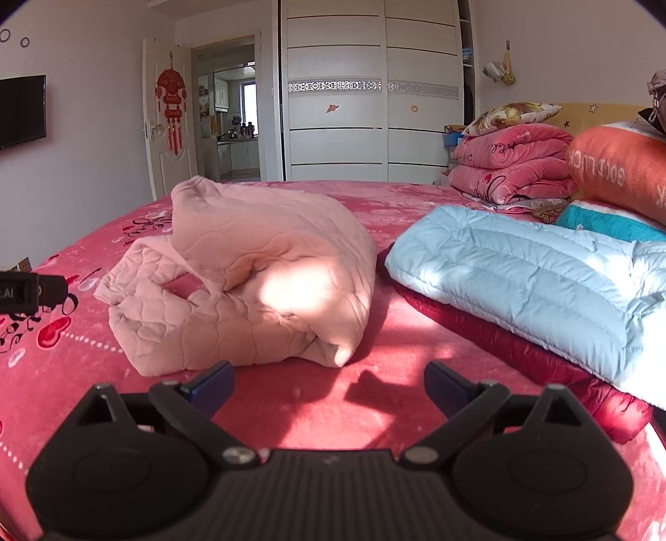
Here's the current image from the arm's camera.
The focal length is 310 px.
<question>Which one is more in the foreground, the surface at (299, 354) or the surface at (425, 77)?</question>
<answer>The surface at (299, 354)</answer>
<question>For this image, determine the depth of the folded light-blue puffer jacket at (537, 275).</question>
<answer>27.9 cm</answer>
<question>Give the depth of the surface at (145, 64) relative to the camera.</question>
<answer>165.0 cm</answer>
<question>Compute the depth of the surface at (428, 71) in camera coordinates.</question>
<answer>191.3 cm</answer>
